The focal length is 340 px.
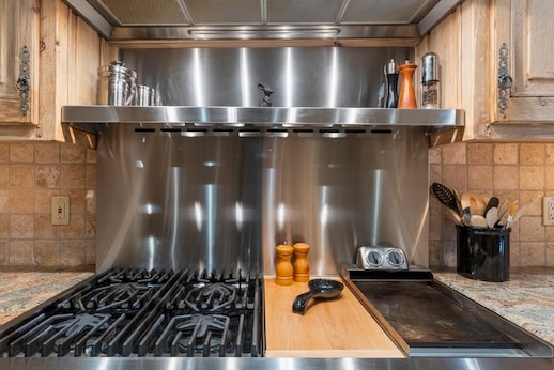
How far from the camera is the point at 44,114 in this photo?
0.96 m

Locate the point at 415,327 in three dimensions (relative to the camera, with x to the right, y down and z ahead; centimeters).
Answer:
(33, 34, 82)

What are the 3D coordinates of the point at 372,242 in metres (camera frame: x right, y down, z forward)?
(0.36, 0.22, 1.30)

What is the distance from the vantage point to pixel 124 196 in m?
1.26

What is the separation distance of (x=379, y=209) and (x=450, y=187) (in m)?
0.30

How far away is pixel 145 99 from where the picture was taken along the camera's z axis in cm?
123

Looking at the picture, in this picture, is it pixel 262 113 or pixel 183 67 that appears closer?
pixel 262 113

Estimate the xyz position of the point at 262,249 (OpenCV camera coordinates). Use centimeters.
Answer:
(-6, 24, 128)

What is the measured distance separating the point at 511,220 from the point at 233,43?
1150mm

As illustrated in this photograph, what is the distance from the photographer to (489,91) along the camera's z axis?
992 mm

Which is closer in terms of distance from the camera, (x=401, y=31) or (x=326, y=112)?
(x=326, y=112)

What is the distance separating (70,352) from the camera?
69cm

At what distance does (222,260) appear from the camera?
1277mm

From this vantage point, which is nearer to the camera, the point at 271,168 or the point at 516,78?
the point at 516,78

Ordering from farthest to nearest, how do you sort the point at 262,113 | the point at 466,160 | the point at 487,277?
the point at 466,160 → the point at 487,277 → the point at 262,113

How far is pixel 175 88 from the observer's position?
1314mm

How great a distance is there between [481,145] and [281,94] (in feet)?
2.64

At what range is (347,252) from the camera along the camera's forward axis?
4.25ft

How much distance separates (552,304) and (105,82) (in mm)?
1511

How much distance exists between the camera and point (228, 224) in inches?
50.5

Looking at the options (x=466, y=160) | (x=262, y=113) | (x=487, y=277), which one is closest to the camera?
(x=262, y=113)

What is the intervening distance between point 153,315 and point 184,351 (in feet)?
0.61

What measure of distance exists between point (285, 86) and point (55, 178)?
38.0 inches
